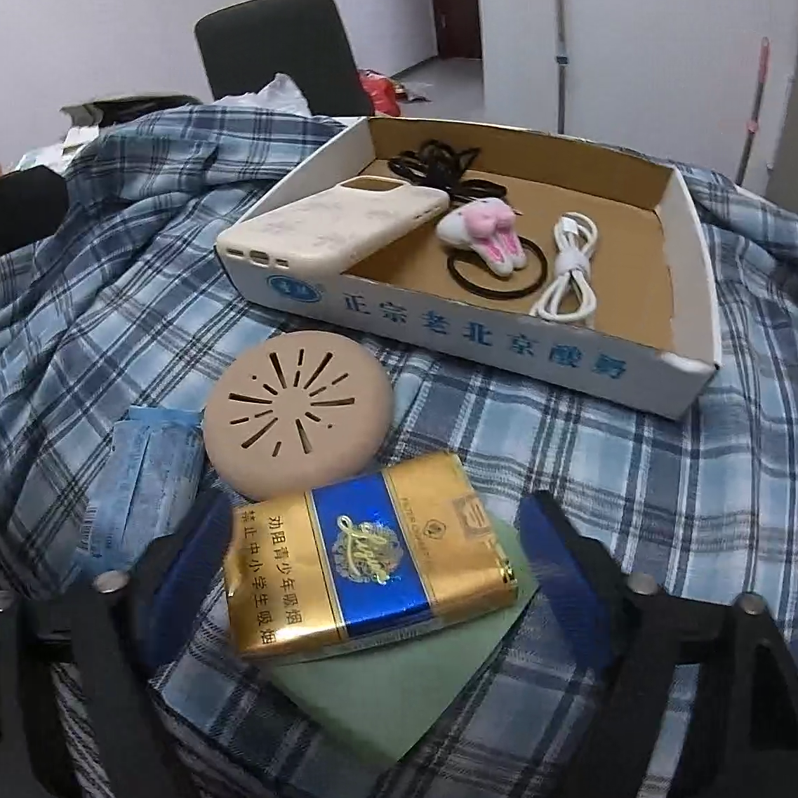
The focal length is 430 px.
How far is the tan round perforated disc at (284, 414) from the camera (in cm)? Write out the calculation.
True span ≈ 8.0 cm
Endpoints: (203, 436), (390, 386)
Span in the image = √((390 - 203)² + (436 - 386)²) = 194 px
Depth = focal length · true span / span in the image = 430 · 8.0 / 194 = 17.7 cm
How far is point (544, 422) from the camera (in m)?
0.170
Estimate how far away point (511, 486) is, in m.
0.155
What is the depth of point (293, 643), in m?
0.103
